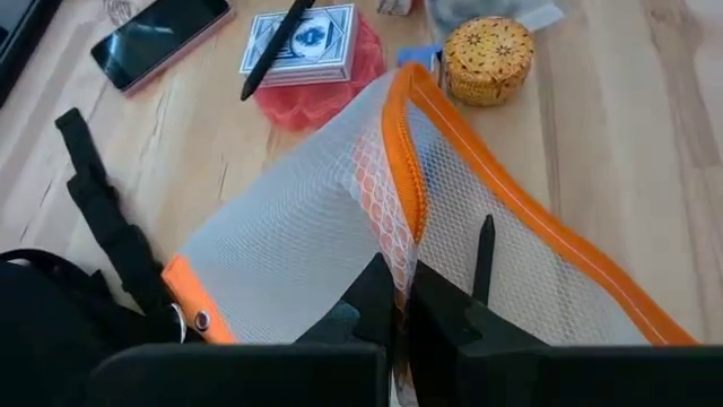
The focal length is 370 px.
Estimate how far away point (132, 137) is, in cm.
36.1
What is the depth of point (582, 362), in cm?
3.5
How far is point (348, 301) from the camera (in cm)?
7.2
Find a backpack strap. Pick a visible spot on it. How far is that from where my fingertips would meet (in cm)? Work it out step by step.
Where the fingertips would meet: at (398, 270), depth ~ 11.0 cm
Backpack strap: at (119, 236), depth ~ 29.9 cm
Forward = object depth - fingertip depth = 29.9 - 11.0 = 18.9 cm
Right of the fingertips ~ -21.3 cm
Down from the fingertips ~ 0.6 cm
Total distance = sqrt(forward**2 + right**2 + down**2) = sqrt(18.9**2 + (-21.3)**2 + 0.6**2) = 28.5 cm
